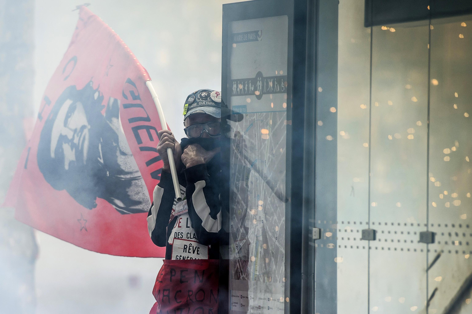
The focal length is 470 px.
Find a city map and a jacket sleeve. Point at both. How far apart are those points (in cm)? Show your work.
City map: at (257, 165), depth ~ 183.0 cm
Jacket sleeve: at (203, 204), depth ~ 196.5 cm
Gap across the image ~ 27.8 cm
Depth gap = 196.5 - 183.0 = 13.5 cm
Straight-line distance = sqrt(gap across the image**2 + depth gap**2) = sqrt(27.8**2 + 13.5**2) = 30.9 cm
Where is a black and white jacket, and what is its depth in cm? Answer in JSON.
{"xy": [191, 222], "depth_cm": 200.0}
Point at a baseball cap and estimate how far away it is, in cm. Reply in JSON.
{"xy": [209, 105], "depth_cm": 211.5}
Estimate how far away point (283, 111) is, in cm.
180.4
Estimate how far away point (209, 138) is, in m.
2.113
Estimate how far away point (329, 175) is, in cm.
182.3
